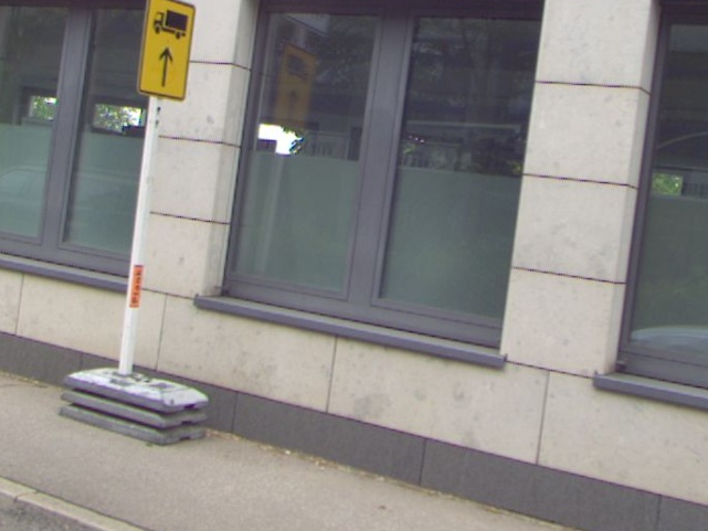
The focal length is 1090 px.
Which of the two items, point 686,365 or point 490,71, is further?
point 490,71

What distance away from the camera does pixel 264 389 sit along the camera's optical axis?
22.4ft

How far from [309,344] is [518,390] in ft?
4.55

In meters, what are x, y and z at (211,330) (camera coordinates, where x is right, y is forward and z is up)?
(-0.91, 7.03, -0.40)

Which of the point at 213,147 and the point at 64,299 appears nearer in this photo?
the point at 213,147

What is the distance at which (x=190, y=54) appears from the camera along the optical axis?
6850 mm

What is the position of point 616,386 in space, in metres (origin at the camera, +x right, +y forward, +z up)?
(1.36, 5.66, -0.60)

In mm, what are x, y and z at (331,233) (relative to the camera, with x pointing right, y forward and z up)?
(-138, 6900, 198)

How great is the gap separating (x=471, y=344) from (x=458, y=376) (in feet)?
0.74

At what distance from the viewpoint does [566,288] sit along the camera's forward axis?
19.2ft

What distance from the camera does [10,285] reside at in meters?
7.99

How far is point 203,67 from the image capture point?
280 inches

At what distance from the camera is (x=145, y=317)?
7.31 metres

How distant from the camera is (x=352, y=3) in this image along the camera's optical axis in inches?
268

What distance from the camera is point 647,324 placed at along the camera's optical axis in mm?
5873

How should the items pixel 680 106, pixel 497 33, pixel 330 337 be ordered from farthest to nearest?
pixel 680 106 > pixel 497 33 > pixel 330 337

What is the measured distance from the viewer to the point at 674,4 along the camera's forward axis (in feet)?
19.0

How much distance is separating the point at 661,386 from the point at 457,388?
3.69 feet

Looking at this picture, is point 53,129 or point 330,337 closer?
point 330,337

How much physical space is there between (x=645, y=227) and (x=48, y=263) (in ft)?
14.2

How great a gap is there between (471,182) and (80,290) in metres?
2.94

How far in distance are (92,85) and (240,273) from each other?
6.49 feet

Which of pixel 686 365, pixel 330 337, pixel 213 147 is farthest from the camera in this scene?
pixel 213 147
